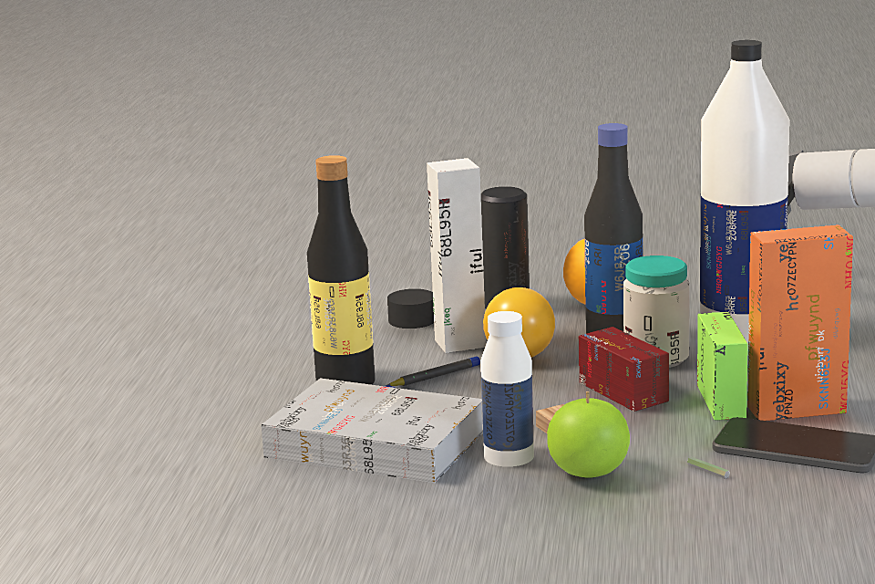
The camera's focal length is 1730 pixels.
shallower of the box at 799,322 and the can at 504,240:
box
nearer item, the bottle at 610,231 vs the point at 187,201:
bottle at 610,231
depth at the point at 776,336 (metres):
1.6
